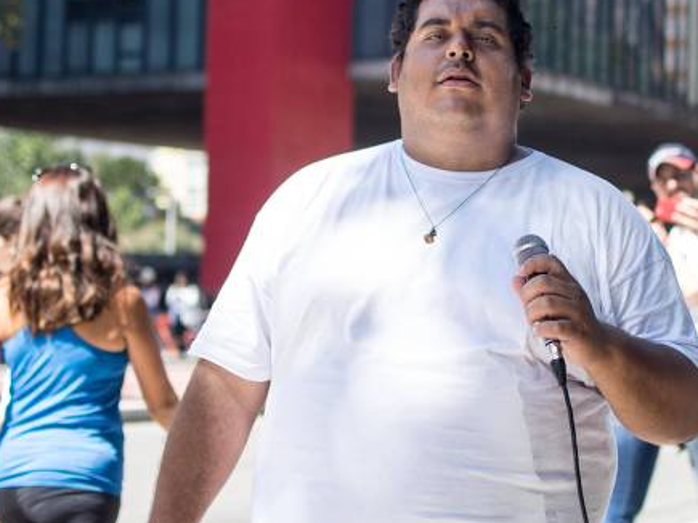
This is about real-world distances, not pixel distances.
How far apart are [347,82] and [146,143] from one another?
2046 centimetres

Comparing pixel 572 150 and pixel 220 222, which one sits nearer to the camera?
pixel 220 222

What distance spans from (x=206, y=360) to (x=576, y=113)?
3815 cm

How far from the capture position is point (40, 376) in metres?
4.74

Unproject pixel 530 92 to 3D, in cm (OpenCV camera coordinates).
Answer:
(32, -30, 294)

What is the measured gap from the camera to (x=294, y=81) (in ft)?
110

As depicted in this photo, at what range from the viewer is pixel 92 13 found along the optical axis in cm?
3887

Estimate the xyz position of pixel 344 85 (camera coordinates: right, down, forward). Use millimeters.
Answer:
(-99, -3676, 34686)

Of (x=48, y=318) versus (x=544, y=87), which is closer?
(x=48, y=318)

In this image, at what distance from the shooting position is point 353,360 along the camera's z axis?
262cm

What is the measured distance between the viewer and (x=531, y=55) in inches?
116

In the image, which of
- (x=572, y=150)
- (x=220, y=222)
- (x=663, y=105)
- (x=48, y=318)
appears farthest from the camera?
(x=572, y=150)

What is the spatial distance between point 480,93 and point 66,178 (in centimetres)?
232

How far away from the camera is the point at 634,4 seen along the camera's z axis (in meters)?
41.0

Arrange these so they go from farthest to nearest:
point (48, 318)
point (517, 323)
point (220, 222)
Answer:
point (220, 222), point (48, 318), point (517, 323)

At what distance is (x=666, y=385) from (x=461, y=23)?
2.36ft

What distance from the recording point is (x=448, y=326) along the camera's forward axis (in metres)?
2.58

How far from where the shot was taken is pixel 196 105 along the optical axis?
40808mm

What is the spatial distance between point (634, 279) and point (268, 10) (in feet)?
100

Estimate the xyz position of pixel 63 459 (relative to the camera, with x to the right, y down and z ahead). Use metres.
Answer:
(-0.79, 0.55, 4.63)

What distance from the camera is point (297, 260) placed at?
2728 millimetres

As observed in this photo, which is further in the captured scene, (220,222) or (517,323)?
(220,222)

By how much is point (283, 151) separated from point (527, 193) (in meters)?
30.5
